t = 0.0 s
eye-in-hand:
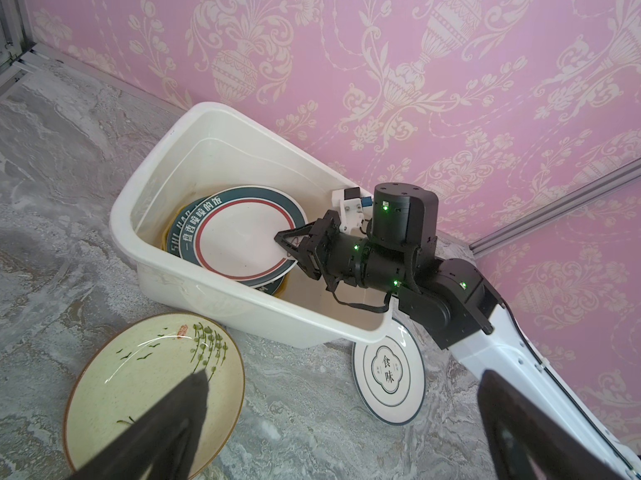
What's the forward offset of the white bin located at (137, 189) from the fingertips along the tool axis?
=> 8in
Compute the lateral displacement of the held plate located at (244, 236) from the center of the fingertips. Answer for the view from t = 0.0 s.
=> Left: 6in
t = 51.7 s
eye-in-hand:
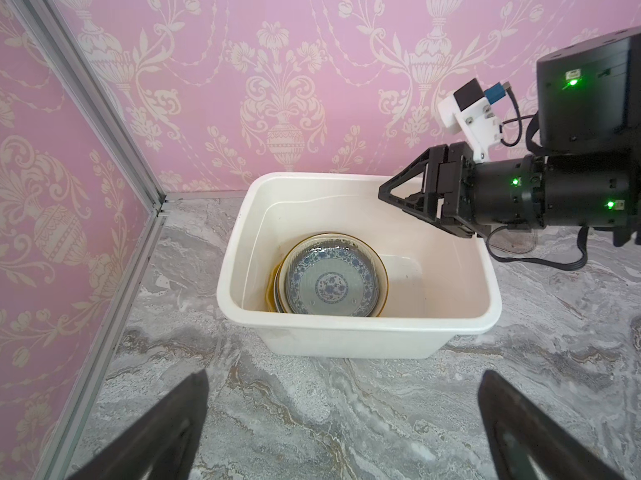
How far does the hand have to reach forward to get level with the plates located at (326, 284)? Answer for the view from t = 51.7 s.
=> 12in
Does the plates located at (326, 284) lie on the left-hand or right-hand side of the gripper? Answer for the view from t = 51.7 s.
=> Left
